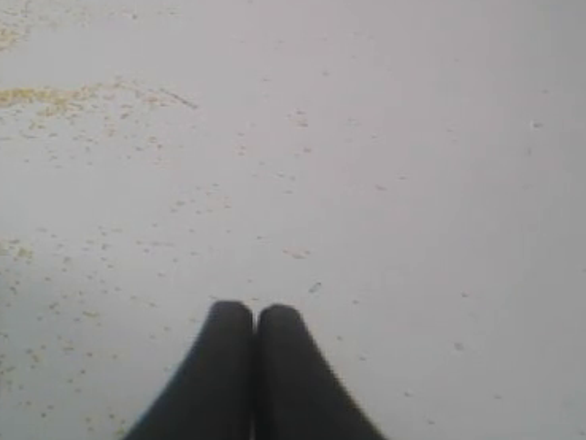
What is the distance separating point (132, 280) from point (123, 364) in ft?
0.157

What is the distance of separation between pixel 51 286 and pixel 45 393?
60 millimetres

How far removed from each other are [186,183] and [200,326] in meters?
0.102

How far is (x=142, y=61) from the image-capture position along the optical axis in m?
0.522

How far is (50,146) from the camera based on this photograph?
445 mm

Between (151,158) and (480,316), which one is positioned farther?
(151,158)

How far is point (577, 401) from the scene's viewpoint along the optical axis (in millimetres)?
314

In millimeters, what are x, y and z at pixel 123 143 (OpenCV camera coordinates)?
(-98, -44, 447)

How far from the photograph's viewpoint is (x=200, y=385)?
91mm

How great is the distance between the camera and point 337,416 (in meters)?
0.087

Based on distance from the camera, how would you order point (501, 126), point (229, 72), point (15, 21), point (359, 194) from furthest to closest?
point (15, 21)
point (229, 72)
point (501, 126)
point (359, 194)

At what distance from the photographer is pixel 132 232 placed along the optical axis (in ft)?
1.273

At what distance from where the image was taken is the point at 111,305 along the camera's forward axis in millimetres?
352

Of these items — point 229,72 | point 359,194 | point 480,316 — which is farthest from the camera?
point 229,72

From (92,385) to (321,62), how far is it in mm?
279

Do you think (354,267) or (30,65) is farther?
(30,65)

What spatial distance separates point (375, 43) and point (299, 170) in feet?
0.502

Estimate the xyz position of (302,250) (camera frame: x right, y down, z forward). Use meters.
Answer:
(0.004, 0.014, 0.378)

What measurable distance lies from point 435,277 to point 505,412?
0.073 metres

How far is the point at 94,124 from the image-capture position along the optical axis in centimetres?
46.2

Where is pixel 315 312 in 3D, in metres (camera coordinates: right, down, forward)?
(0.010, 0.040, 0.348)

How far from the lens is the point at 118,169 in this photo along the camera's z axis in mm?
429

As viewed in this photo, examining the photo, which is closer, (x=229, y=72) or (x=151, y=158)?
(x=151, y=158)
